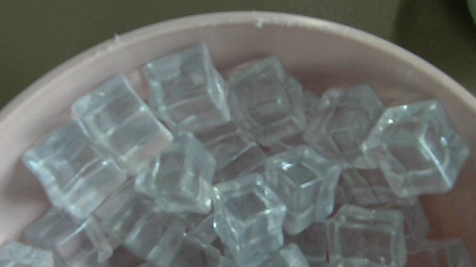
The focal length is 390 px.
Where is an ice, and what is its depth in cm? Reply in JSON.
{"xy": [76, 172], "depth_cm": 12.9}
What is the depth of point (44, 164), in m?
0.127
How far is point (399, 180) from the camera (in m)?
0.135
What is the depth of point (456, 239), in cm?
14.8
